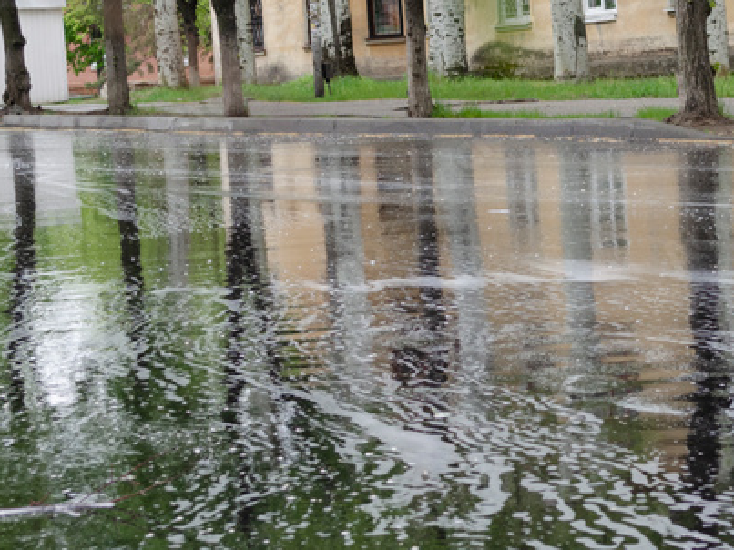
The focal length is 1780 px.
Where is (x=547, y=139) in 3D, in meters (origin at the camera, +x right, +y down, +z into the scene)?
(2.12, -1.60, 20.82)

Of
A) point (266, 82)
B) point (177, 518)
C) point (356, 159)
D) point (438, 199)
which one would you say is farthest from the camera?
point (266, 82)

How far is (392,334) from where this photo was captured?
695 centimetres

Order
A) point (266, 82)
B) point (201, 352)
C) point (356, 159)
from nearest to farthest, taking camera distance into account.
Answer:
1. point (201, 352)
2. point (356, 159)
3. point (266, 82)

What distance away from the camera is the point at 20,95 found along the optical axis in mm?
40622

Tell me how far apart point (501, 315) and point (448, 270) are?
63.6 inches

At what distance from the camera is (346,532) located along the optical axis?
4.07 metres

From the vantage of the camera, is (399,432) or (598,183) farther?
(598,183)

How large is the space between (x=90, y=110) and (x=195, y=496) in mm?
36521

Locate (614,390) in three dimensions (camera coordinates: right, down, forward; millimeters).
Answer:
(773, 363, 5521)

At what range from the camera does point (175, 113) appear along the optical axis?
33.1 meters

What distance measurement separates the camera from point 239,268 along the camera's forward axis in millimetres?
9440

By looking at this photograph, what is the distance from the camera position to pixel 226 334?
284 inches

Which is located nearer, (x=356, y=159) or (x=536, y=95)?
(x=356, y=159)

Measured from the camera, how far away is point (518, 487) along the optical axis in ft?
14.4

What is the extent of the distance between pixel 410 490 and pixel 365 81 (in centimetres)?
3297

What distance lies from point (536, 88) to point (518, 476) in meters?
25.6

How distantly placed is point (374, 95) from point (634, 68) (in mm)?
5946

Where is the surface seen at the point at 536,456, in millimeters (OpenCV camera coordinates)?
(448, 481, 4703)

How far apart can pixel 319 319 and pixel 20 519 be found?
3.13 metres

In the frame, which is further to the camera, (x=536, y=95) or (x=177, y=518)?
(x=536, y=95)

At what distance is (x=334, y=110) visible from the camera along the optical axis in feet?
96.1

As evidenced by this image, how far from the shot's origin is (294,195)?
14138 millimetres
